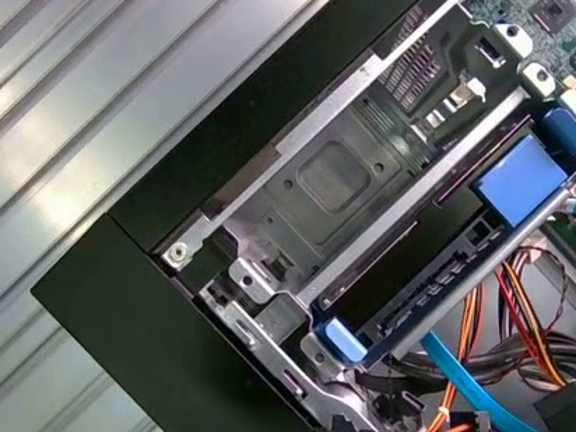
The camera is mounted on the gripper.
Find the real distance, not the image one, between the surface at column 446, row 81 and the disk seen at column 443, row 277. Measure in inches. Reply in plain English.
Straight-line distance, the surface at column 446, row 81 to the disk seen at column 443, row 277: 3.9 inches.
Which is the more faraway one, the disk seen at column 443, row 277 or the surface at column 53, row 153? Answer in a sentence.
Of the disk seen at column 443, row 277 and the surface at column 53, row 153, the one with the larger depth is the surface at column 53, row 153.
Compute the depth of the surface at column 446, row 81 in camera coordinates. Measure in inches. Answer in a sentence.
The camera is separated from the surface at column 446, row 81 by 9.6 inches.
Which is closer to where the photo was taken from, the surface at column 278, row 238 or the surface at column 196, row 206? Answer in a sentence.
Checking the surface at column 278, row 238 against the surface at column 196, row 206, the one with less depth is the surface at column 196, row 206.
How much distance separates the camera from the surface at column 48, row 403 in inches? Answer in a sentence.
The camera is separated from the surface at column 48, row 403 by 13.8 inches.
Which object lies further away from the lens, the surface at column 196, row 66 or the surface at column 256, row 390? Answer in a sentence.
Ranking the surface at column 196, row 66 and the surface at column 256, row 390 by depth, the farther comes out as the surface at column 196, row 66.
